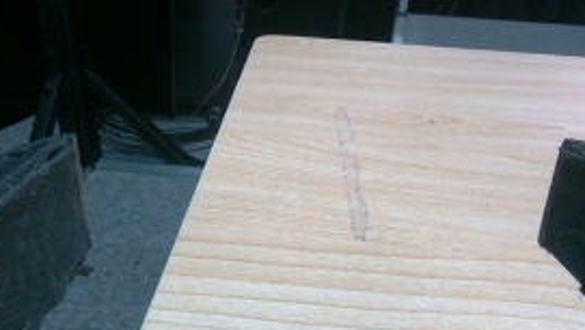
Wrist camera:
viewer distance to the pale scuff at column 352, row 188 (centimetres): 26
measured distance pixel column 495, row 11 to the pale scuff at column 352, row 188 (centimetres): 196
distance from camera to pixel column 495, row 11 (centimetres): 193
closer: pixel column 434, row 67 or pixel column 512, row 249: pixel column 512, row 249
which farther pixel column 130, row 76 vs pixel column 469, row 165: pixel column 130, row 76
